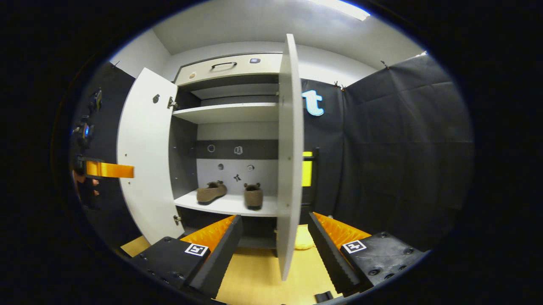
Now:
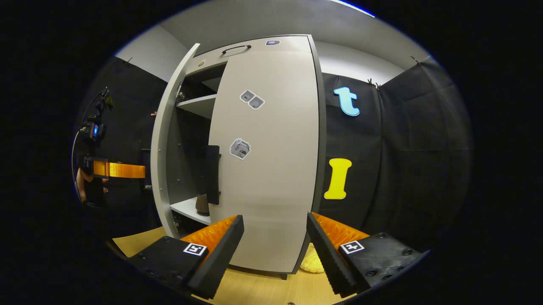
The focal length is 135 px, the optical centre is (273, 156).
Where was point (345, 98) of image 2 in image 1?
[311, 100]
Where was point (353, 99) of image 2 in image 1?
[318, 101]
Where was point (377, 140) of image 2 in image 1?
[339, 135]
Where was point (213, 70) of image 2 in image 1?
[202, 82]
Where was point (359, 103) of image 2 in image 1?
[323, 104]
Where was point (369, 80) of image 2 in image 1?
[335, 82]
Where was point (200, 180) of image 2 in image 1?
[191, 177]
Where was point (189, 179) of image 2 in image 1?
[184, 176]
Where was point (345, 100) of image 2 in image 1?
[311, 102]
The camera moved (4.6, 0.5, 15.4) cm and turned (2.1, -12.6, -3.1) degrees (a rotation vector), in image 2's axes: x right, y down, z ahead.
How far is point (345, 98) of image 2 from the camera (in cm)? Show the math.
In image 1: (311, 100)
Lens distortion: too large to triangulate
Depth ≈ 84.0 cm
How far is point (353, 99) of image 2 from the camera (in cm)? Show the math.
In image 1: (318, 101)
Lens distortion: too large to triangulate
Depth ≈ 83.6 cm
